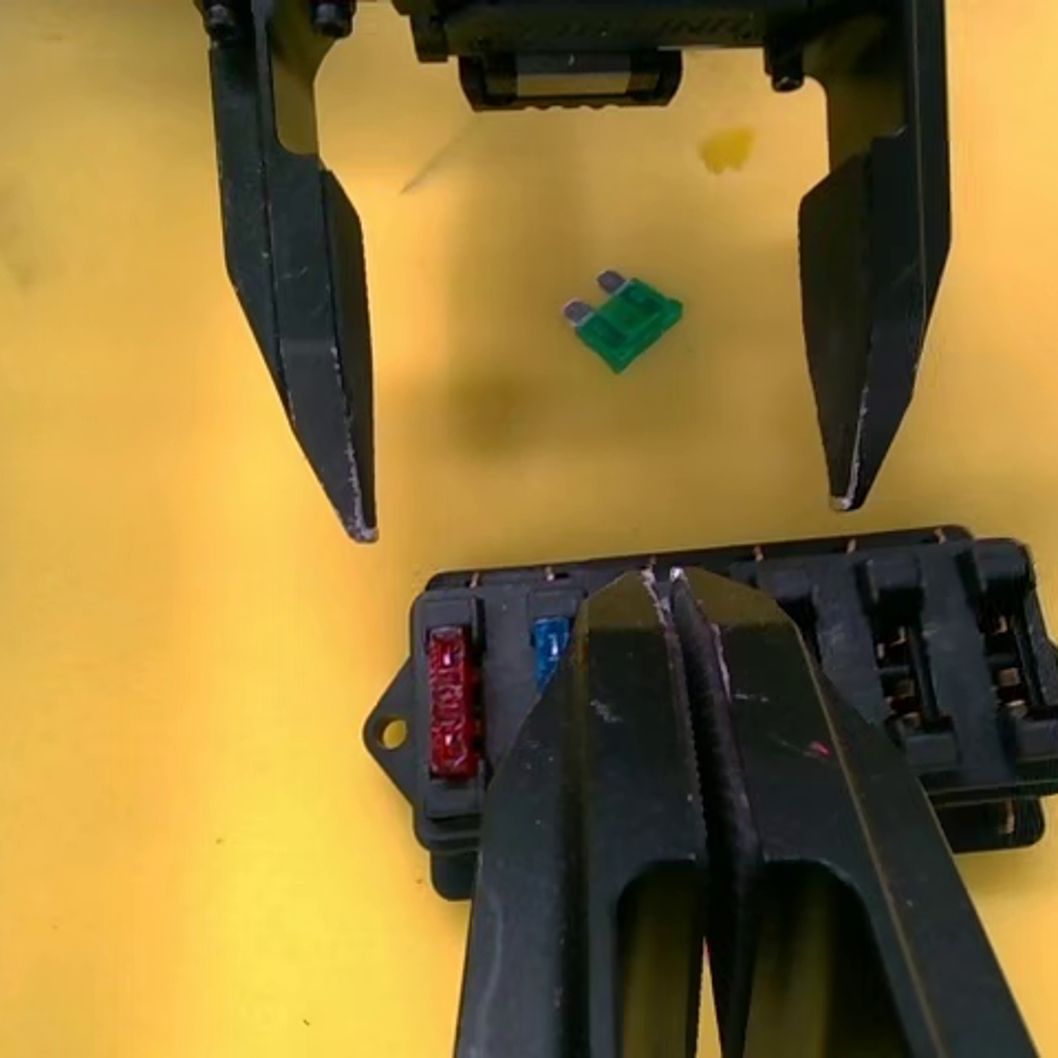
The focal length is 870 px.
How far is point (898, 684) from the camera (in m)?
0.123
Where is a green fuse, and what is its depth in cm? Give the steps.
Location: (627, 322)
Edge pixels: (587, 347), (650, 285)
Apparent span = √((650 − 587)² + (347 − 285)²) = 88 px
Actual span ≈ 1.8 cm
Depth = focal length × actual span ÷ apparent span = 870 × 1.8 ÷ 88 = 17.8 cm
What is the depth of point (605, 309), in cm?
17.0
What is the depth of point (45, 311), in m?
0.173
